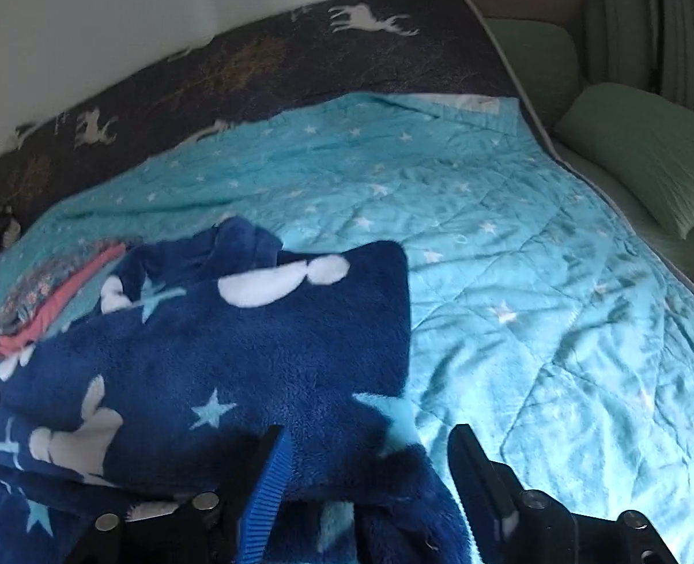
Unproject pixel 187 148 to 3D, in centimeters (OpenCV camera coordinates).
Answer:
(-38.7, -33.6, 77.1)

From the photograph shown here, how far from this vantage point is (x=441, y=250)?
0.343 meters

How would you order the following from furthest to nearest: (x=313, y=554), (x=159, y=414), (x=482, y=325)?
(x=482, y=325) > (x=159, y=414) > (x=313, y=554)

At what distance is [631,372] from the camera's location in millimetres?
204

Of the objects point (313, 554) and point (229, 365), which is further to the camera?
point (229, 365)

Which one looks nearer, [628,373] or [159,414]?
[159,414]

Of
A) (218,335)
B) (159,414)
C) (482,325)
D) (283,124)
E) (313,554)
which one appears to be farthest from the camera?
(283,124)

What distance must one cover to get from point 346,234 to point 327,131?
456 mm

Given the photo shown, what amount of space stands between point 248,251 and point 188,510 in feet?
0.801

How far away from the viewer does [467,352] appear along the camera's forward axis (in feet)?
0.766

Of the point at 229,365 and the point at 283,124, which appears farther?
the point at 283,124

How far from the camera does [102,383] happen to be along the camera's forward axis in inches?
6.82

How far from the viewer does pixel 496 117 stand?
27.54 inches

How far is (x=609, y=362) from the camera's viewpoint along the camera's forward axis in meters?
0.214

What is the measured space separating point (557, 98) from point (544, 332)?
96.7 centimetres

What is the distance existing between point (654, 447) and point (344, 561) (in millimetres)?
214

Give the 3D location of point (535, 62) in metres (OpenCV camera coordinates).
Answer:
(0.527, -0.679, 0.803)

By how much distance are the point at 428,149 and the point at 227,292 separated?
0.587 meters

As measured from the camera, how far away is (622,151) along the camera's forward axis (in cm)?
57.1

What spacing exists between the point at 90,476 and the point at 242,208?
0.425 m

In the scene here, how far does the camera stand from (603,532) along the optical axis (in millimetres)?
52

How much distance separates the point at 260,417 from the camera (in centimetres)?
15.5

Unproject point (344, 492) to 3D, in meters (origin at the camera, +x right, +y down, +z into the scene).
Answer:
(-0.002, 0.086, 0.129)
